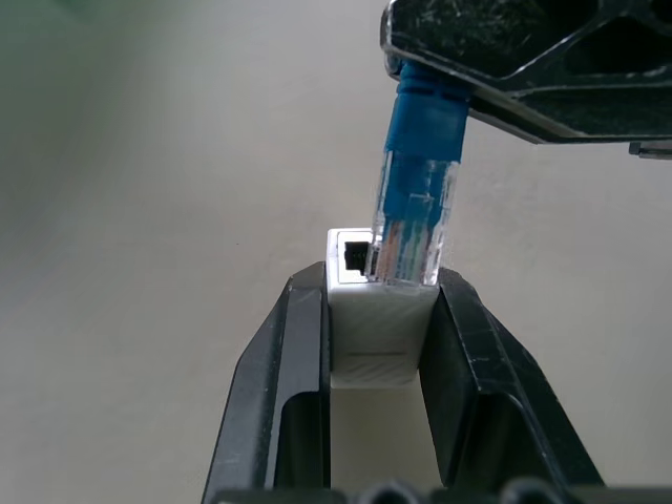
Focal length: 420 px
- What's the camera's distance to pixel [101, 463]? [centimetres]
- Roughly 9.0 centimetres.
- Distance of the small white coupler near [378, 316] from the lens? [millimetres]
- Roughly 77 millimetres from the viewpoint.
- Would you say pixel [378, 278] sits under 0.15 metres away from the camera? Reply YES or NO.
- YES
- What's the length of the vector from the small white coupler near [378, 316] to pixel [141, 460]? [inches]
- 2.5 inches
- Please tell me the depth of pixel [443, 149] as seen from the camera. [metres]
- 0.066 metres or so.
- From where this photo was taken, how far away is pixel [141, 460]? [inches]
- About 3.6 inches.
